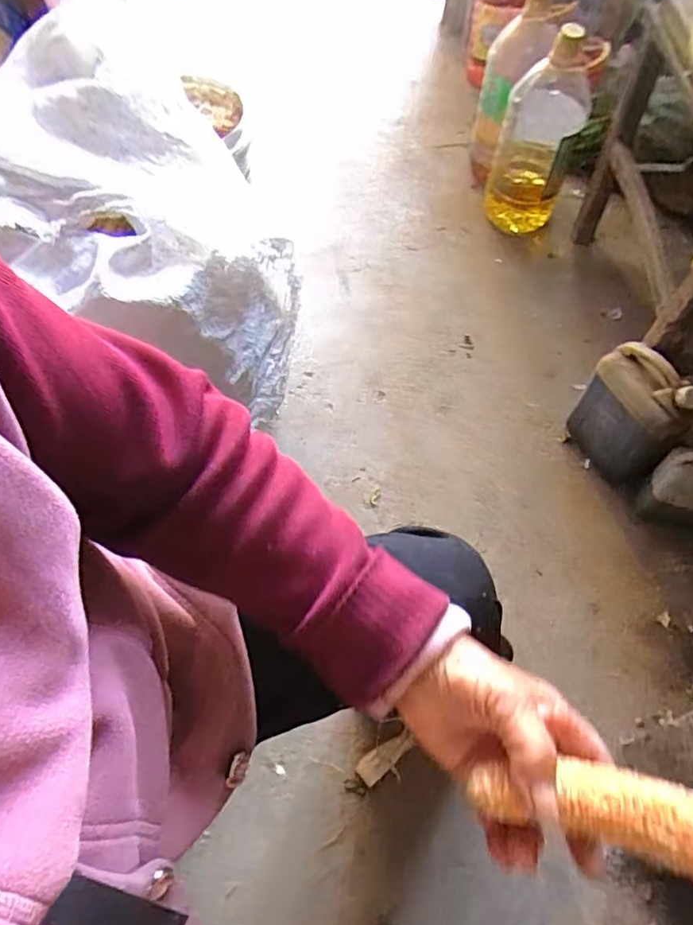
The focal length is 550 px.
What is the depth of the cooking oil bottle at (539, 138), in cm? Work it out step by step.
Opposite edges: (580, 24), (502, 232)
Physical size ≈ 45.7 cm
Size in the image = √((580 − 502)² + (232 − 24)²) = 222 px
Depth = focal length × physical size ÷ size in the image = 550 × 45.7 ÷ 222 = 113.2 cm
